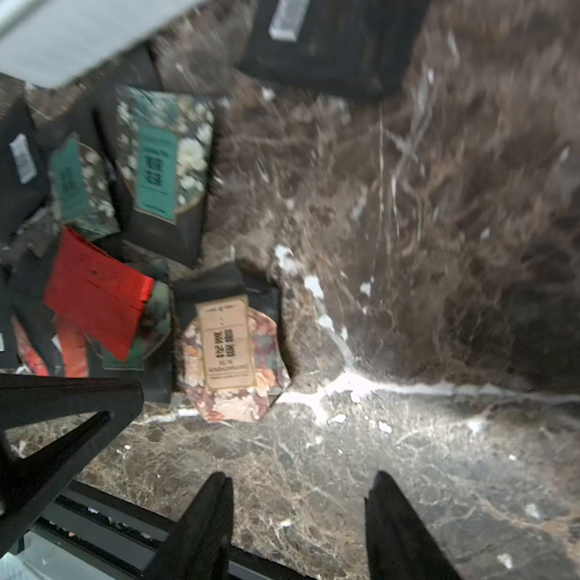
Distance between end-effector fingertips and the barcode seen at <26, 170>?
The fingertips are 30.9 centimeters from the barcode seen at <26, 170>.

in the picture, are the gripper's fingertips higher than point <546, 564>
Yes.

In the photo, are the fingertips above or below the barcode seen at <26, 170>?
In the photo, the fingertips are below the barcode seen at <26, 170>.

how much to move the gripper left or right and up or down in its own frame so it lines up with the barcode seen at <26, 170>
The alignment correction needed for the barcode seen at <26, 170> in the gripper frame is 21.8 centimeters to the left and 5.6 centimeters up.

